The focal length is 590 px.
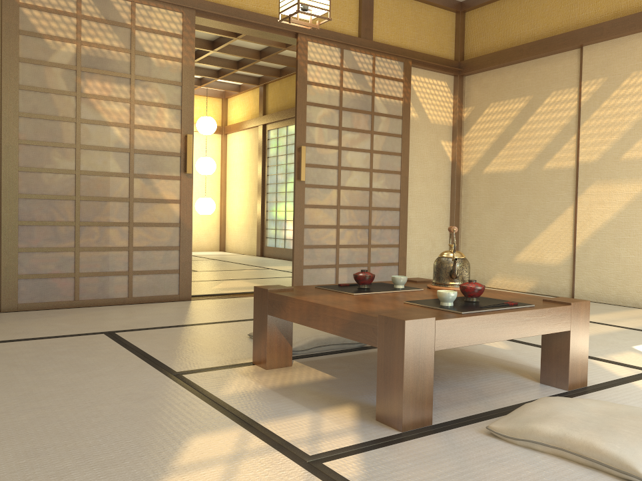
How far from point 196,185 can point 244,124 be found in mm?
1518

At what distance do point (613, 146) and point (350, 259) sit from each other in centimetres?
245

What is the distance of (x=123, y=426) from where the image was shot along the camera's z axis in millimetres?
1840

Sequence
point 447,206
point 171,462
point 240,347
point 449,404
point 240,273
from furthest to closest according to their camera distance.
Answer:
point 240,273, point 447,206, point 240,347, point 449,404, point 171,462

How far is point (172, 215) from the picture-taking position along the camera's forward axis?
4543 millimetres

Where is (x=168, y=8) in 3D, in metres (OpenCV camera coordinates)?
(-1.15, -1.75, 4.45)

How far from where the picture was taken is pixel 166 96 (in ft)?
14.7

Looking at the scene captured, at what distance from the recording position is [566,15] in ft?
17.4

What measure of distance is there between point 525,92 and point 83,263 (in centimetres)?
426

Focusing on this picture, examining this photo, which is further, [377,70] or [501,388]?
[377,70]

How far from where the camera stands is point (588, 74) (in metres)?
5.13

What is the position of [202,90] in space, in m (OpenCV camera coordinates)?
(-2.19, -2.77, 10.89)

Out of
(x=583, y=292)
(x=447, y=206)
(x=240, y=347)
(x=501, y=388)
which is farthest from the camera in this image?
(x=447, y=206)

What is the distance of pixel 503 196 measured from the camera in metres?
5.92

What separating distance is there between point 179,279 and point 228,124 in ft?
23.2

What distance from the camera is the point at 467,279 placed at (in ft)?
8.99

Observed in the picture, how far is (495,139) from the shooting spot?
5989 mm

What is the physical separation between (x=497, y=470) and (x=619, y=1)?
4.68 metres

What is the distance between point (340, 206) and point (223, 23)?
6.09ft

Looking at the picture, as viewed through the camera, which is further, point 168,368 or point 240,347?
point 240,347

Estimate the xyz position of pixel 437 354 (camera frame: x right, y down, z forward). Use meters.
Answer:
(0.58, 0.56, 2.92)

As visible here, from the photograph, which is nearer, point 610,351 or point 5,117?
point 610,351

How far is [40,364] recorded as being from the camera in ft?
8.41
